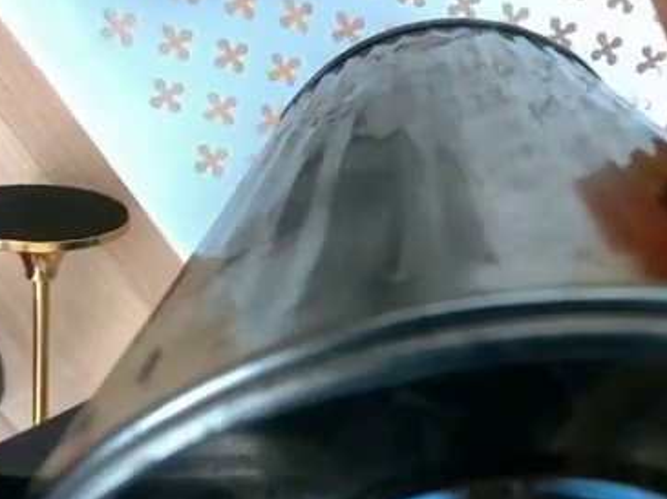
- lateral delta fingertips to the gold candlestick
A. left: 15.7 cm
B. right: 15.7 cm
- A. left: 15.7 cm
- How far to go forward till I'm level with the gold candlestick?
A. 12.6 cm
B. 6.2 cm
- A. 12.6 cm
